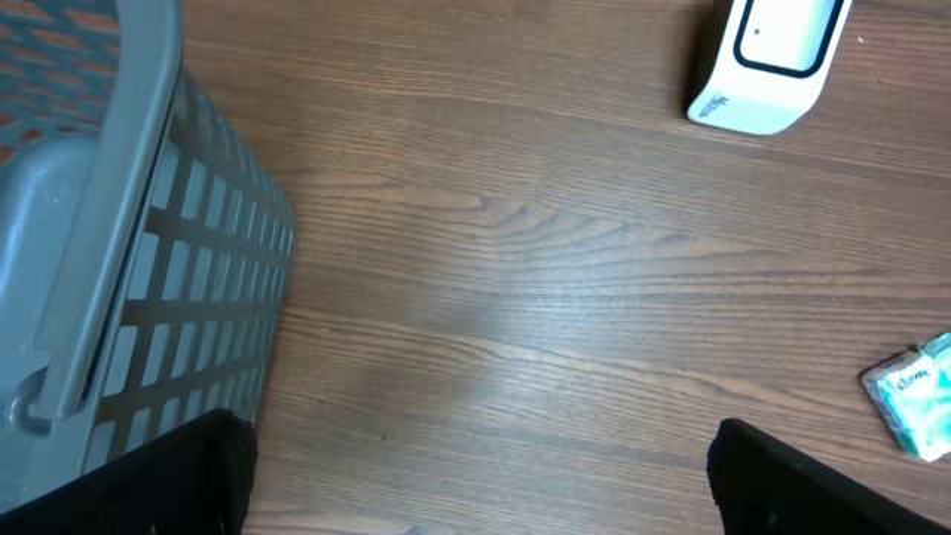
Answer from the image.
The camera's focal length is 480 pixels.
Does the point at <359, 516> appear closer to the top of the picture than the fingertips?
No
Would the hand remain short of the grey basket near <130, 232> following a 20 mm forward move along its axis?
Yes
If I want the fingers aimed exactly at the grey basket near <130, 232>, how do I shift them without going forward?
Left 101 mm, then up 20 mm
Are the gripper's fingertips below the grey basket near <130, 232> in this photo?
Yes
